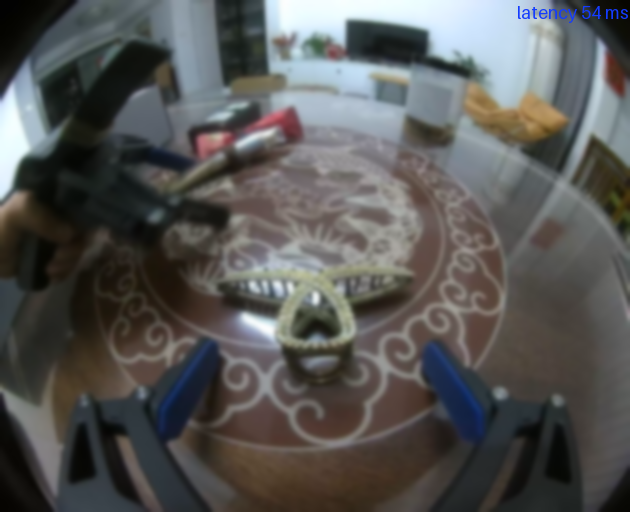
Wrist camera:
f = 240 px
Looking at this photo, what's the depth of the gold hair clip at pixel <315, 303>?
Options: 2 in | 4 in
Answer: 4 in
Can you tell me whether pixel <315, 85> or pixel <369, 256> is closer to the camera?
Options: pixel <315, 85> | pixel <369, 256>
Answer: pixel <369, 256>
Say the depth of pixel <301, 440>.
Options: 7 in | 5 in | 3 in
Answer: 3 in
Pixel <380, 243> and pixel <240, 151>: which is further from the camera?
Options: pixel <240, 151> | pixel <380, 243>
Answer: pixel <240, 151>
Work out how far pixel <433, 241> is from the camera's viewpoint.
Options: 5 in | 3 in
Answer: 5 in
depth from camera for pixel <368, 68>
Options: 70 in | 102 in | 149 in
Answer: 70 in
